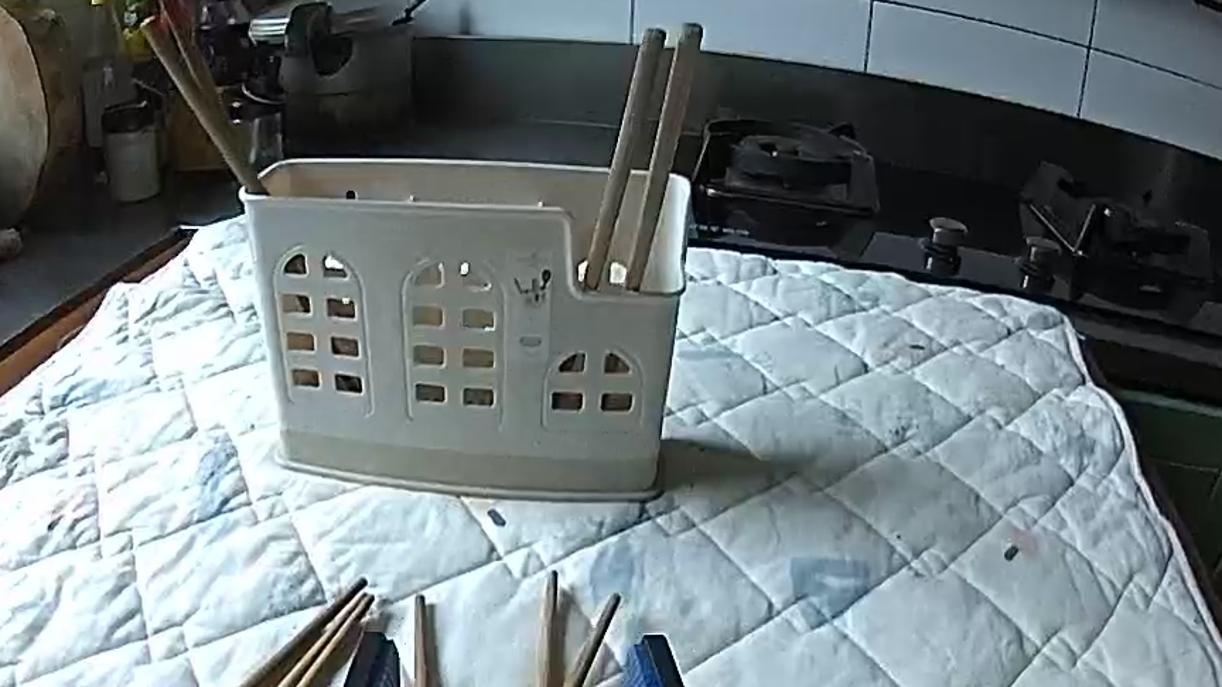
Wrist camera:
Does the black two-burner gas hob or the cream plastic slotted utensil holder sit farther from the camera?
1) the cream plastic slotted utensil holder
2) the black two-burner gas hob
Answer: 2
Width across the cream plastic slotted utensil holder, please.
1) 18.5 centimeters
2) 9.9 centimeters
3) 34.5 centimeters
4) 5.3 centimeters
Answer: 1
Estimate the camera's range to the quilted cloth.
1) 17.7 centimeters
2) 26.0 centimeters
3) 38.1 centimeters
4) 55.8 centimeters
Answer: 3
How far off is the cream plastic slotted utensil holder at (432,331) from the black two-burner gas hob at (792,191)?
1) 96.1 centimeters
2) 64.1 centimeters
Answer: 2
